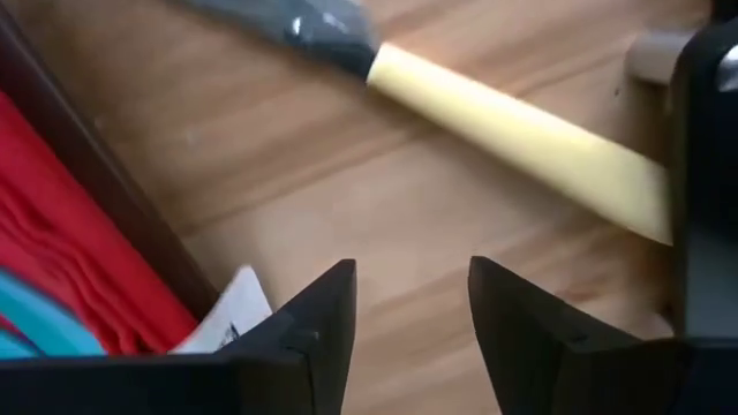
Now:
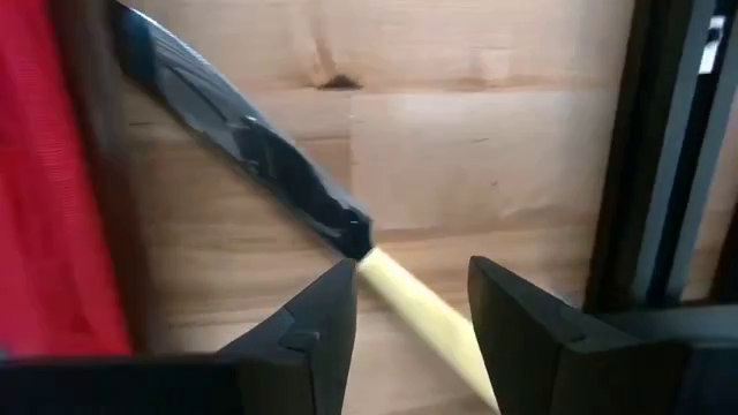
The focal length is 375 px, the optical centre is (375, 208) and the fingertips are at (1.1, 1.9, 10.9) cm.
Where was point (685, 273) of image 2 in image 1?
out of view
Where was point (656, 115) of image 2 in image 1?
out of view
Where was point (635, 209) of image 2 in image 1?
out of view
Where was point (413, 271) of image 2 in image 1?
[452, 65]
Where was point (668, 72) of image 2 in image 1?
out of view
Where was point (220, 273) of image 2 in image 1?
[215, 149]
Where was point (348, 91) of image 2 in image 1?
out of view
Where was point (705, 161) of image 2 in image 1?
out of view
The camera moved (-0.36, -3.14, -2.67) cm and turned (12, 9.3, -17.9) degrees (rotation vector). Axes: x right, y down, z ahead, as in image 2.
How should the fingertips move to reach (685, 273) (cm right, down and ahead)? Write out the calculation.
Match in image 1: out of view, so can't triangulate
Depth by eye: about 11.4 cm
Right of the camera: about 9.6 cm
Down from the camera: about 2.0 cm
Offset = (right, down, depth) - fingertips = (9.6, 2.0, 11.4) - (1.1, 1.9, 10.9) = (8.5, 0.1, 0.5) cm
Would the fingertips close on that exact spot? no
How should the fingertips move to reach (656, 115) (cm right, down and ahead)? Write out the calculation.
Match in image 1: out of view, so can't triangulate
Depth by eye: about 10.3 cm
Right of the camera = (x - centre x) * depth / focal length = (656 - 375) * 10.3 / 375 = 7.7 cm
Down from the camera = (y - centre y) * depth / focal length = (115 - 208) * 10.3 / 375 = -2.6 cm
Offset = (right, down, depth) - fingertips = (7.7, -2.6, 10.3) - (1.1, 1.9, 10.9) = (6.6, -4.5, -0.6) cm
Would the fingertips close on that exact spot? no
